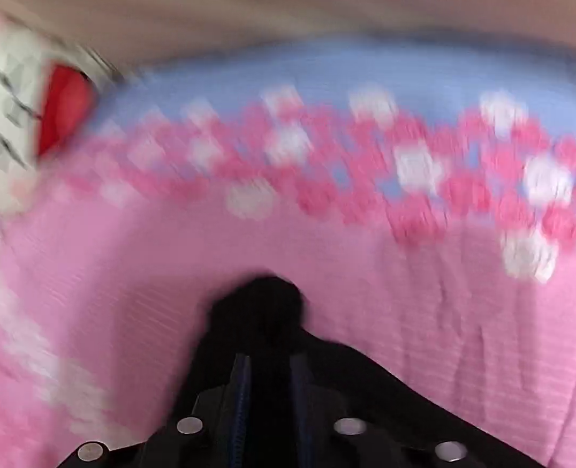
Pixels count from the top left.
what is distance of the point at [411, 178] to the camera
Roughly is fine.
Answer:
Roughly 0.20 m
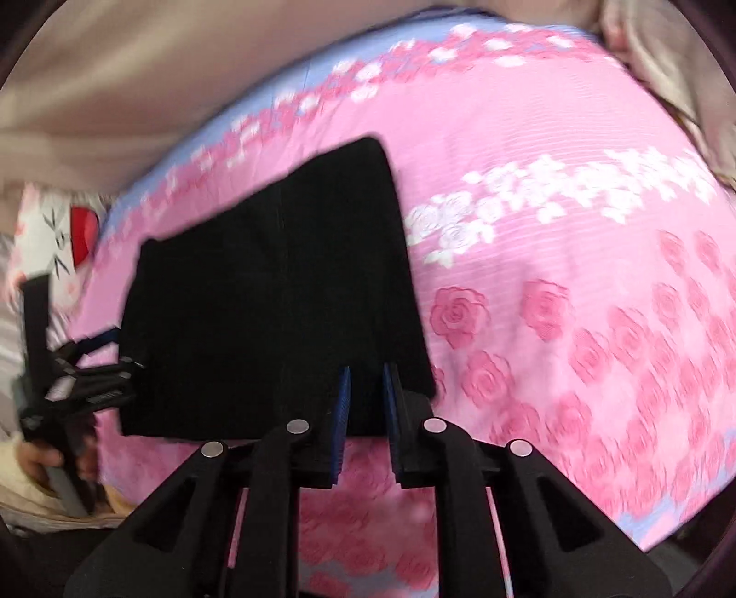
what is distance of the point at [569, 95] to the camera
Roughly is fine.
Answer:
Roughly 0.19 m
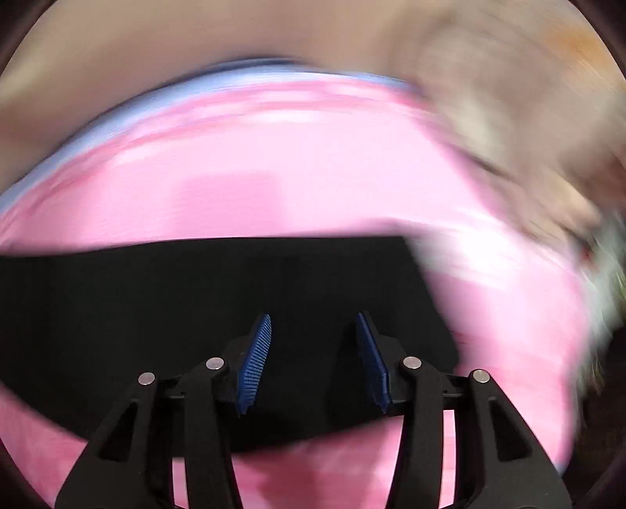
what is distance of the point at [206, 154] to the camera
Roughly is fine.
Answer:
Roughly 0.25 m
